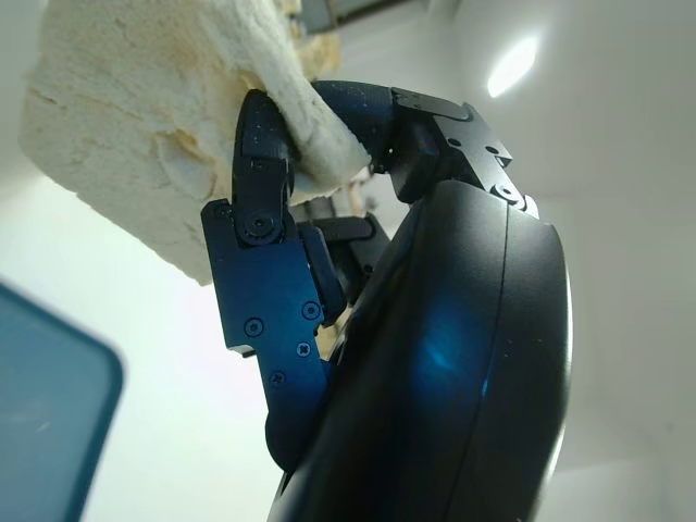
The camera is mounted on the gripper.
Is it the point at (83, 438) or the point at (33, 467) that's farther from the camera?
In this photo, of the point at (83, 438) and the point at (33, 467), the more distant one is the point at (83, 438).
Which of these two is further from the camera: the point at (46, 252), the point at (268, 261)?
Given the point at (46, 252) and the point at (268, 261), the farther one from the lens is the point at (46, 252).
What's the camera depth reading for the point at (89, 368)?
From where the picture was taken, the point at (89, 368) is about 280 millimetres away.
Depth to the point at (108, 429), please.
By my estimate, the point at (108, 429) is 287 millimetres from the camera.
What is the true 3D distance from the point at (268, 261) to the point at (83, 438)?
The point at (268, 261) and the point at (83, 438) are 305 millimetres apart.
So how far is the point at (33, 467) from the point at (42, 303)?
Measured in 3D, the distance from the point at (33, 467) to the point at (42, 303) is 117 millimetres.
